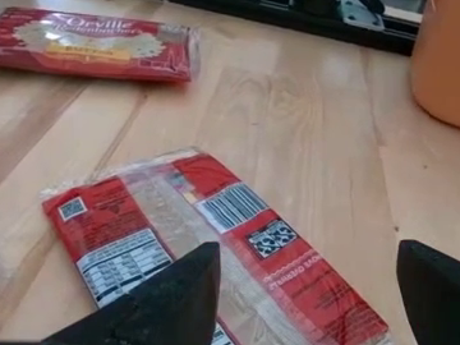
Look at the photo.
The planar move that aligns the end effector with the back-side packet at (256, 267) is 1.6 cm left and 4.9 cm down.
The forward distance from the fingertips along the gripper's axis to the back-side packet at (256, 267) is 7.4 cm.
